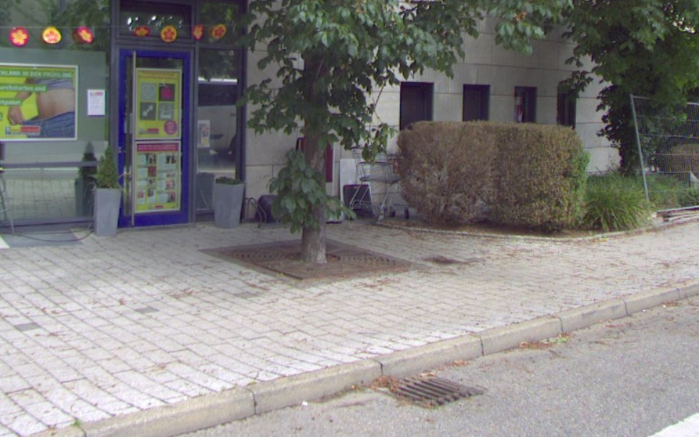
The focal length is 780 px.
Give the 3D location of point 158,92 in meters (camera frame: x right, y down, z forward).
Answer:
(-2.43, -1.52, 9.60)

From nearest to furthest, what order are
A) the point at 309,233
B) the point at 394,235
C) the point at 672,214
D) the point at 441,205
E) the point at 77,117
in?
the point at 309,233
the point at 77,117
the point at 394,235
the point at 441,205
the point at 672,214

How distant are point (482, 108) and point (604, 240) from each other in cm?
398

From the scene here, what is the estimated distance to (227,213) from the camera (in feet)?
32.5

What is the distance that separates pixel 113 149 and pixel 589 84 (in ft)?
34.9

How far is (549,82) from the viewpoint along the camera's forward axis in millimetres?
14951

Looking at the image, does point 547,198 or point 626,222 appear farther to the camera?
point 626,222

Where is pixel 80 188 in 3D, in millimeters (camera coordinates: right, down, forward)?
(-3329, -339, 9375)

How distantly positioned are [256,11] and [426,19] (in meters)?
2.12

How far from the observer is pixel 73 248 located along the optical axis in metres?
7.98

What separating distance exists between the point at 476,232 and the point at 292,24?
448 cm

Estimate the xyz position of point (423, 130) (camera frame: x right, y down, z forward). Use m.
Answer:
(0.98, -1.12, 10.41)

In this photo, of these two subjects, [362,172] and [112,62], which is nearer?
[112,62]

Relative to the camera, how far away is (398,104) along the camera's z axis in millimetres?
11969

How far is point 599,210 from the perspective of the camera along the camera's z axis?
11.7 meters

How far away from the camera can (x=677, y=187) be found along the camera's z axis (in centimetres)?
1545

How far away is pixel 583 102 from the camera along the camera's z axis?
16.0 meters

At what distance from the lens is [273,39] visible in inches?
273

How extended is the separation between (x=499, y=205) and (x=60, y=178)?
5.68 metres

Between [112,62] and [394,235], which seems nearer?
[112,62]

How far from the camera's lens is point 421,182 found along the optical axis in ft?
35.7

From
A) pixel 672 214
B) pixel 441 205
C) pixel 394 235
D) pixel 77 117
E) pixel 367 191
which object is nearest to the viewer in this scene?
pixel 77 117

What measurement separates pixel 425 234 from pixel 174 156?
131 inches
